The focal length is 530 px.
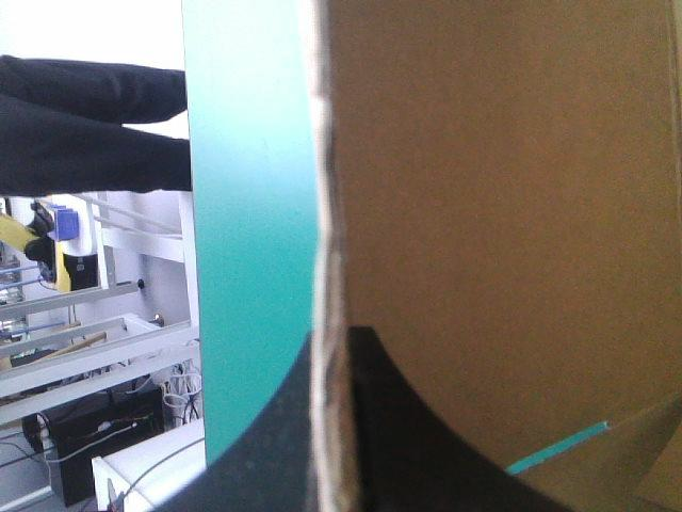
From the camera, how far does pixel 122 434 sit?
2.280 metres

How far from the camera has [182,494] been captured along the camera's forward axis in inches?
2.44

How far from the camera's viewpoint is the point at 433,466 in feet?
0.219

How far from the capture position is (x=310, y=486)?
0.063 meters

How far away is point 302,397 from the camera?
8.7 centimetres

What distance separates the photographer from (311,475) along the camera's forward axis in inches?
2.60

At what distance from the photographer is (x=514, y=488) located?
0.201 feet

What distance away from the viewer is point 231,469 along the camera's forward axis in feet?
0.222

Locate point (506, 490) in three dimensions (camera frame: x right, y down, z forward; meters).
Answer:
(0.019, 0.030, 0.061)

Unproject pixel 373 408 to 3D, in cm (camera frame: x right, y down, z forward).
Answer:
(0.6, 2.8, 8.3)

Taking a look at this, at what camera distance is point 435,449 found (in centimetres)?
7.1

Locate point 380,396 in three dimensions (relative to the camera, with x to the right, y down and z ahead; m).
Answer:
(0.007, 0.027, 0.087)

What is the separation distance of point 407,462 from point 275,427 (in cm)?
2.1
